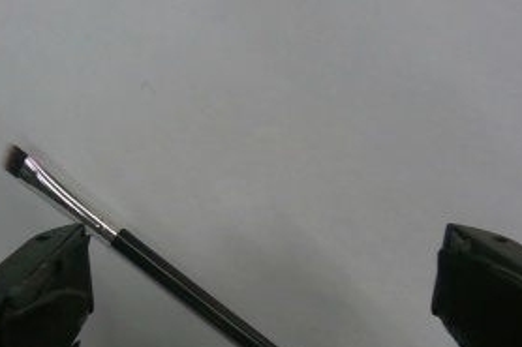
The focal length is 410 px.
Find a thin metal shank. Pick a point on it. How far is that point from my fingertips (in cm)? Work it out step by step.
Where the fingertips would meet: at (254, 256), depth ~ 11.2 cm
Thin metal shank: at (34, 175), depth ~ 14.3 cm
Ahead = object depth - fingertip depth = 14.3 - 11.2 = 3.1 cm
Right of the fingertips ~ -7.5 cm
Down from the fingertips ~ -2.6 cm
Total distance = sqrt(ahead**2 + right**2 + down**2) = sqrt(3.1**2 + (-7.5)**2 + (-2.6)**2) = 8.5 cm
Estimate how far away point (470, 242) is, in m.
0.082
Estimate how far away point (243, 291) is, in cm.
14.2
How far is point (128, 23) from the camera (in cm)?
14.9
